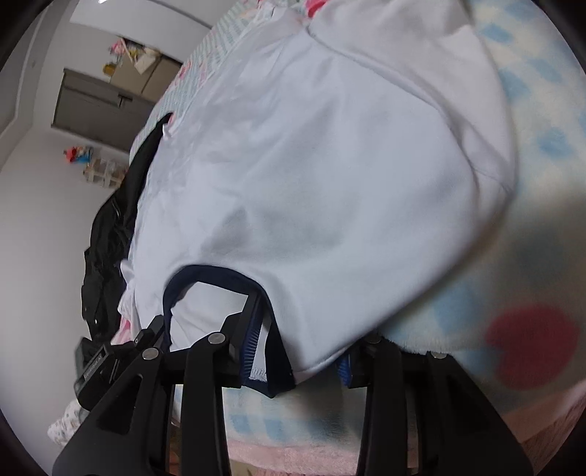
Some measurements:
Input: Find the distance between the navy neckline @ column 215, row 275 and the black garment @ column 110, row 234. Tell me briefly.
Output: About 55cm apart.
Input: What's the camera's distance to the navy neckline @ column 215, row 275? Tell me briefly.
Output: 13cm.
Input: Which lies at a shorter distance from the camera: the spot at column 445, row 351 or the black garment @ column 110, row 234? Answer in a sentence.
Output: That would be the spot at column 445, row 351.
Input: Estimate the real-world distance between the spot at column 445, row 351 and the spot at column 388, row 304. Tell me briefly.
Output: 3cm
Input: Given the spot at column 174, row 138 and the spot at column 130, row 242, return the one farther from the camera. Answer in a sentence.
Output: The spot at column 130, row 242 lies farther out.
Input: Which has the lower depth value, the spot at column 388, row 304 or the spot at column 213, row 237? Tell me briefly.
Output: Going with the spot at column 388, row 304.
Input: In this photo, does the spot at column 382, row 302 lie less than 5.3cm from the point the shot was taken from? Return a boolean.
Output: False
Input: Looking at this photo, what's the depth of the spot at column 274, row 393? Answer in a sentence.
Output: It's 9cm away.
